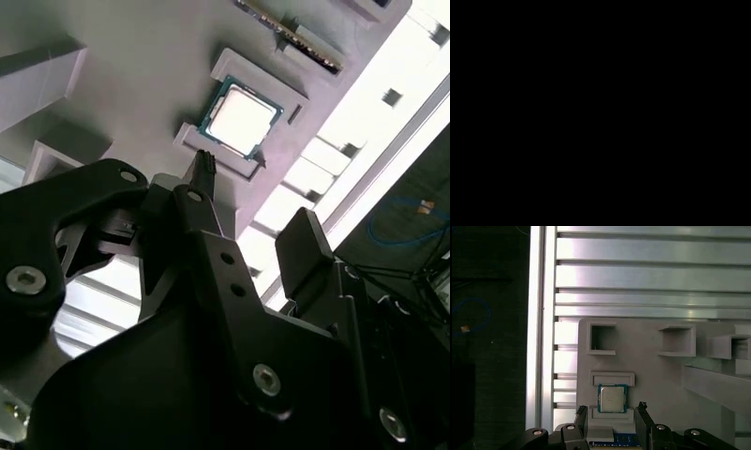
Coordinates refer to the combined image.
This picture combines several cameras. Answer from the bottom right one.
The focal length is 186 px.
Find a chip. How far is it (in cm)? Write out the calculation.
Pixel: (613, 398)
Edge pixels: (598, 398), (627, 398)
Apparent size = 627 - 598 = 29 px
True size ≈ 3.8 cm
Distance = focal length * true size / apparent size = 186 * 3.8 / 29 = 24.4 cm
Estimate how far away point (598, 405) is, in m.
0.238
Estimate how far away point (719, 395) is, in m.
0.177
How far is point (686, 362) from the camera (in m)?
0.254
